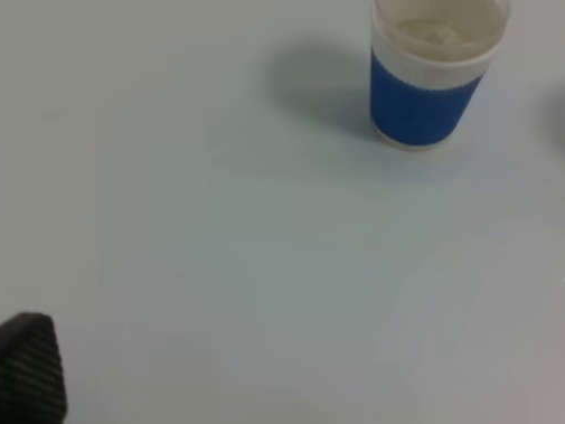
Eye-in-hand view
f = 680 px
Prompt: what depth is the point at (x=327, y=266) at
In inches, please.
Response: 15 in

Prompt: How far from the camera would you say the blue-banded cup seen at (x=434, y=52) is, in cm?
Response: 33 cm

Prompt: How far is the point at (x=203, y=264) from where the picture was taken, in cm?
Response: 37 cm

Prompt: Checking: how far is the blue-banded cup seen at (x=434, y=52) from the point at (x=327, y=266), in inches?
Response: 5 in

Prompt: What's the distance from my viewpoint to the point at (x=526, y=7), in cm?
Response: 48 cm

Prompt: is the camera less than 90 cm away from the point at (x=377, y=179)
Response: yes

